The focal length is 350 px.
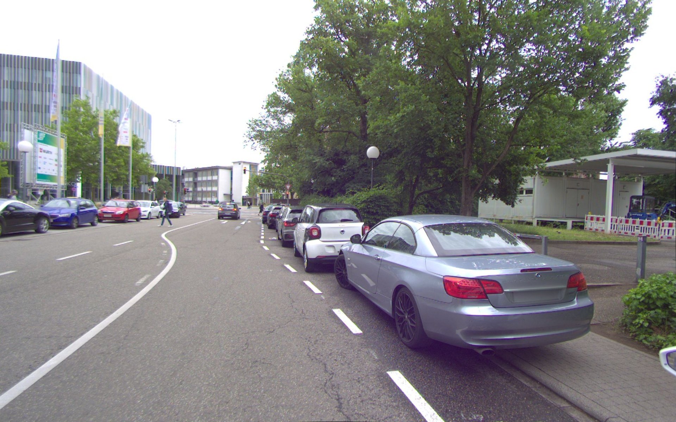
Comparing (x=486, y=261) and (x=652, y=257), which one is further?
(x=652, y=257)

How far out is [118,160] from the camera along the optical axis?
129 feet

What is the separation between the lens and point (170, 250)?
9604 mm

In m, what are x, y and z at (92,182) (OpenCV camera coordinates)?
(-27.50, -3.33, 38.49)

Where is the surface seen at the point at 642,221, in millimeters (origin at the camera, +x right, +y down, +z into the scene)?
(17090, 416, 19612)

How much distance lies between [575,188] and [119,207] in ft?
107

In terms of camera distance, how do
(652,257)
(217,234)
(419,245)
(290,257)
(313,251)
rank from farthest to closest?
(217,234) → (652,257) → (290,257) → (313,251) → (419,245)

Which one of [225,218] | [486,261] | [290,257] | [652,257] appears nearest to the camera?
[486,261]

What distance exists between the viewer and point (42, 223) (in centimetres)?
1429

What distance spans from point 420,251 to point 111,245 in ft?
32.4

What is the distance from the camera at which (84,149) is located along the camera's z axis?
3664 centimetres

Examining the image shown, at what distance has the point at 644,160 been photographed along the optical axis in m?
21.2

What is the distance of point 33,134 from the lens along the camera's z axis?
20.8 m

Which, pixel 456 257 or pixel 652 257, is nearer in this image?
pixel 456 257

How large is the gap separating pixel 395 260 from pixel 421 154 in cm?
1155

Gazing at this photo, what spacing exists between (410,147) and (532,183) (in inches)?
623

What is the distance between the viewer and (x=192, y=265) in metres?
7.55

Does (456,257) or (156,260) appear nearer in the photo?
(456,257)

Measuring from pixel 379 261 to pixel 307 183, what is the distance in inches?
1163

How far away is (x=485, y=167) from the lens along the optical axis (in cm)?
1420

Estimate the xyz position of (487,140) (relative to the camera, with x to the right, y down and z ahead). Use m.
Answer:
(7.20, -3.46, 16.97)

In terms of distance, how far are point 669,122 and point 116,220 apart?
42.6 m

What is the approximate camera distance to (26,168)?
1689cm
